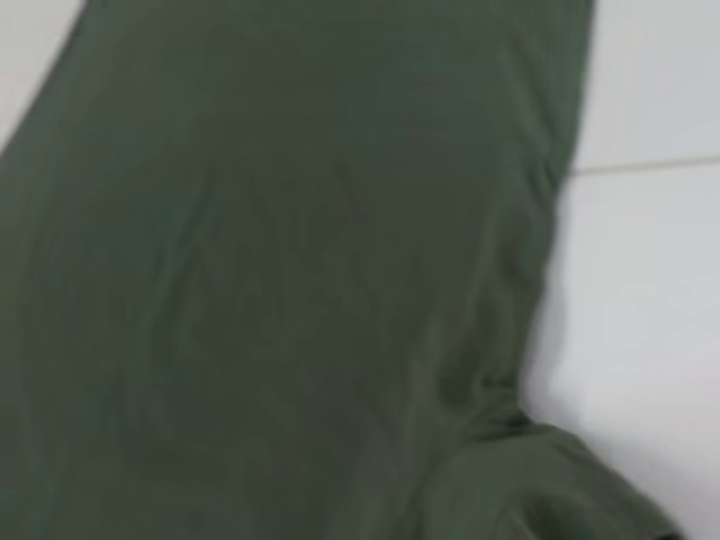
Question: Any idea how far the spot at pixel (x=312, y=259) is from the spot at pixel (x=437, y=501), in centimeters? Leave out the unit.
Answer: 17

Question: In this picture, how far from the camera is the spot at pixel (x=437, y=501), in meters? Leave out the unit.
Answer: 0.30

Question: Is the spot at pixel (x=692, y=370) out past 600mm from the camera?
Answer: nope

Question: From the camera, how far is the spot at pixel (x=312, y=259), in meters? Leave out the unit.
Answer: 0.41

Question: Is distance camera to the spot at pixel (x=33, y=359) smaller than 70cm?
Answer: yep

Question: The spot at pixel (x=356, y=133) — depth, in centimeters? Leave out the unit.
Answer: 46

